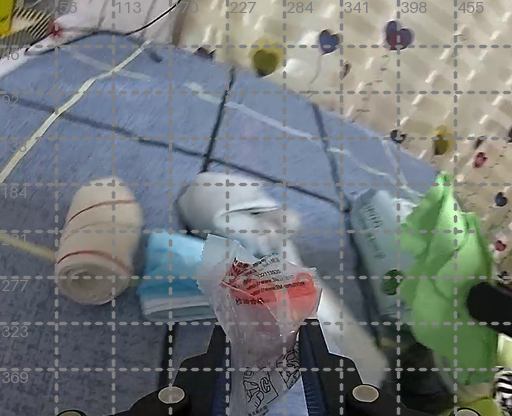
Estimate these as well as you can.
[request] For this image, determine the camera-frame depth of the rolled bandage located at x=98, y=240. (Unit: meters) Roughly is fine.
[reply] 0.17m
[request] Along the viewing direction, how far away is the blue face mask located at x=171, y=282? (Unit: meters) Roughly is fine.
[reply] 0.19m
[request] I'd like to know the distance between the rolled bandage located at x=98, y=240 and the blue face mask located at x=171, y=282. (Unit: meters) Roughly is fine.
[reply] 0.05m
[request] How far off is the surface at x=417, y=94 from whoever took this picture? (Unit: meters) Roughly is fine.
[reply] 0.65m
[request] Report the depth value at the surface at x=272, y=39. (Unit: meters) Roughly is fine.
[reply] 0.57m
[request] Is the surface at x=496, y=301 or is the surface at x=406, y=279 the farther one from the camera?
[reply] the surface at x=406, y=279
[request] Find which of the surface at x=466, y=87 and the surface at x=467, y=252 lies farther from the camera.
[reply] the surface at x=466, y=87
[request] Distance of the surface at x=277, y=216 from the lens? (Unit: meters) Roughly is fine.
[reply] 0.21m
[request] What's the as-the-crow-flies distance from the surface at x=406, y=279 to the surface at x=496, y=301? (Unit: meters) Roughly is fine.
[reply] 0.05m
